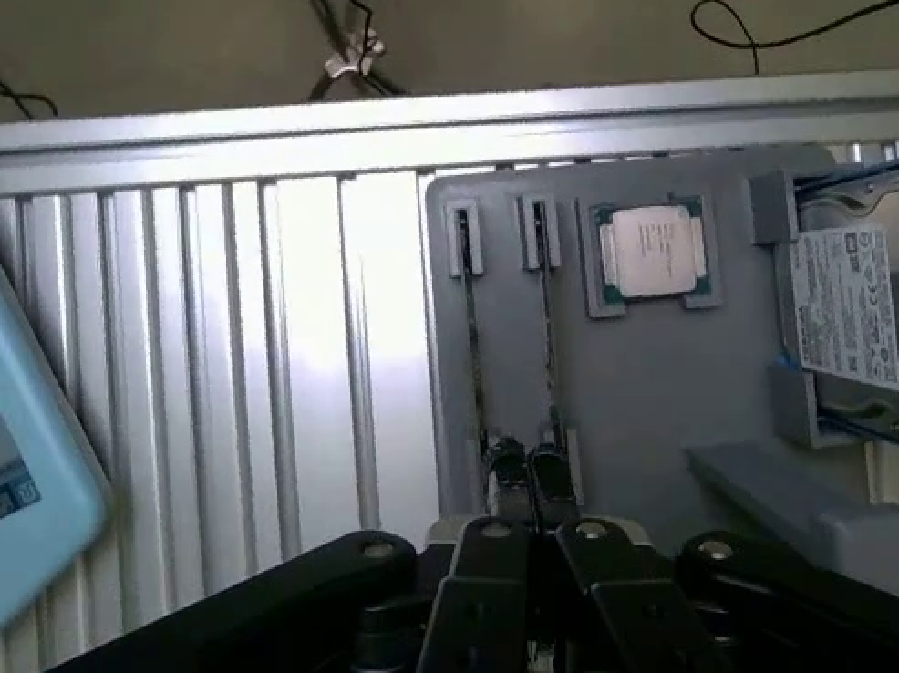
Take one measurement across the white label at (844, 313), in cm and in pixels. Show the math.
Actual span: about 6.0 cm
Opposite edges: (836, 229), (851, 378)
Apparent span = sqrt((851 - 836)^2 + (378 - 229)^2) = 150 px
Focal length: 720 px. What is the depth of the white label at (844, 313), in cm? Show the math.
Distance = focal length * actual span / apparent span = 720 * 6.0 / 150 = 28.8 cm
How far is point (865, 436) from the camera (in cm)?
30.3
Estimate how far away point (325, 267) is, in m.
0.355
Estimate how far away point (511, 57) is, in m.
1.202
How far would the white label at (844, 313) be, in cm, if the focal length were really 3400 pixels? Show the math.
Distance = focal length * actual span / apparent span = 3400 * 6.0 / 150 = 136.0 cm
